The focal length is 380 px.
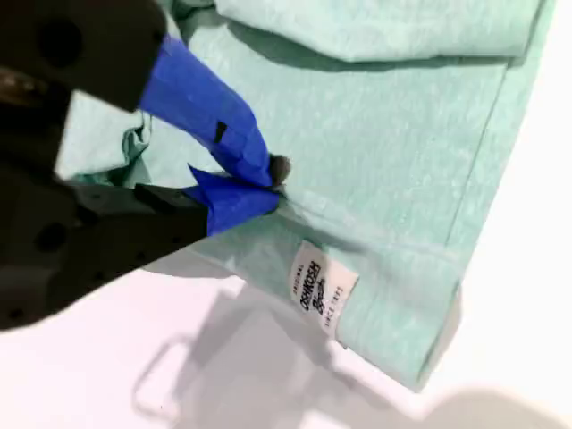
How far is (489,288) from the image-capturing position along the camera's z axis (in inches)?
4.01

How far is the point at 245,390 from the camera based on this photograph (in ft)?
0.442

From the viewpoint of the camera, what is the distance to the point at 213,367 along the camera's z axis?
0.143 meters

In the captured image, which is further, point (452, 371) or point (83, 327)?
point (83, 327)

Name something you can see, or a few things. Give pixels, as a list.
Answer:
- white label [322, 296]

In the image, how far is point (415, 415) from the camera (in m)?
0.107

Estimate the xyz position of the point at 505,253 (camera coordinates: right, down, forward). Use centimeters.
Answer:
(5.2, 1.3, 10.1)

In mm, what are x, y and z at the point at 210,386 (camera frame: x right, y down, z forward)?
(-35, 72, 143)

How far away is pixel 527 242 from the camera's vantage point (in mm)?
100

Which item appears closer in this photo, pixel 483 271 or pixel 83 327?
pixel 483 271

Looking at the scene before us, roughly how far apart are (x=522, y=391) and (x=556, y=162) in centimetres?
6.3

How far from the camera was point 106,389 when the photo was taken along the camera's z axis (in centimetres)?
17.0

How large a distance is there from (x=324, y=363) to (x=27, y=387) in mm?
172

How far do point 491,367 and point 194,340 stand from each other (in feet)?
0.339

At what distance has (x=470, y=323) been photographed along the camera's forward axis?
10.3 centimetres

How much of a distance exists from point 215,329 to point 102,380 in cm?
6.9

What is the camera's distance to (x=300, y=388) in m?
0.124
